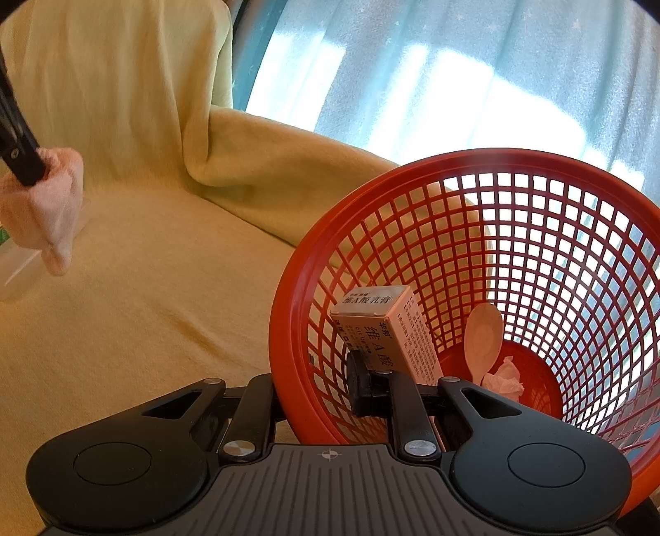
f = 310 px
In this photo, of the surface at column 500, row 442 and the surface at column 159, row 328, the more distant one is the surface at column 159, row 328.
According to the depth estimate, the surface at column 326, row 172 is 16.3 inches from the camera.
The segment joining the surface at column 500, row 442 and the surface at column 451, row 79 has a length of 23.5 inches.
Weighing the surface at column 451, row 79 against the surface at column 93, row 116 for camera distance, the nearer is the surface at column 93, row 116.
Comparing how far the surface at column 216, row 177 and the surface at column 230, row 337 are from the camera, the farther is the surface at column 216, row 177.
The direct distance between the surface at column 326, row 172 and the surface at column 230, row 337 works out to 10.5 inches.
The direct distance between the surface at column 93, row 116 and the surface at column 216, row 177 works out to 9.5 inches.
